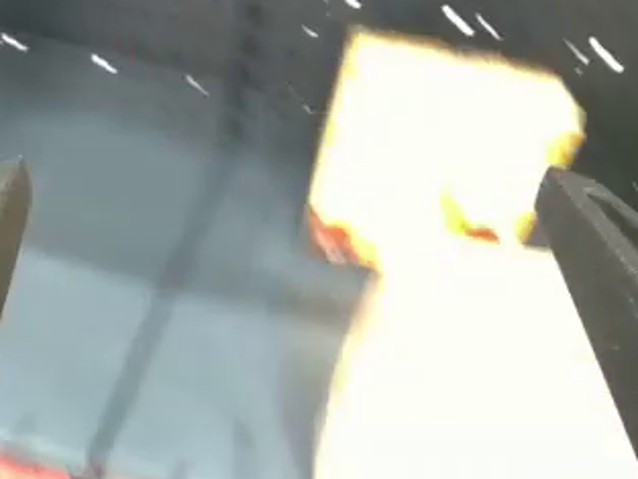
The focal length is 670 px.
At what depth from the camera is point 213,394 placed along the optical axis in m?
0.36

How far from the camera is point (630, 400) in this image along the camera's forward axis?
103mm

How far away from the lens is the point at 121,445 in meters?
0.32

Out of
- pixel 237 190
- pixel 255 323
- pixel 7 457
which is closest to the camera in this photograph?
pixel 7 457

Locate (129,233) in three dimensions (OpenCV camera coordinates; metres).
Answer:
(-0.124, -0.004, 0.425)

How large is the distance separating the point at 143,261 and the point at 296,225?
0.367 feet

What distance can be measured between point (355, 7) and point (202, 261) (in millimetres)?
212

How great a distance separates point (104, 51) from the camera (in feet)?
1.71

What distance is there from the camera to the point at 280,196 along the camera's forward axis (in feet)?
1.58

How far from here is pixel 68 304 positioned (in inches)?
14.76

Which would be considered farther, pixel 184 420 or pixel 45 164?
pixel 45 164

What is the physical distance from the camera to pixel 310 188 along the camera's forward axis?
1.625ft

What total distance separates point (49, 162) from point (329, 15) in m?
0.23

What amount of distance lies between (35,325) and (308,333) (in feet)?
0.52

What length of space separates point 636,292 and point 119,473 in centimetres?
27.7

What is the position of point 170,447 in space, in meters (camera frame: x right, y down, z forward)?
(-0.075, 0.103, 0.330)

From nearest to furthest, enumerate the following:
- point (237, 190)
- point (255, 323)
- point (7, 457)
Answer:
point (7, 457), point (255, 323), point (237, 190)

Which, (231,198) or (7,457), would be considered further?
(231,198)

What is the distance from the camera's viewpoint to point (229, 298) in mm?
407

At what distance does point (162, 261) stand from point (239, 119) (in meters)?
0.15

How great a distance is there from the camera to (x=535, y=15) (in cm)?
47.3

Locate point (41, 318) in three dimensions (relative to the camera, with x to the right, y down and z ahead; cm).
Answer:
(-15.7, 4.5, 36.4)

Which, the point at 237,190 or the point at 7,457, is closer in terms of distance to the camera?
the point at 7,457
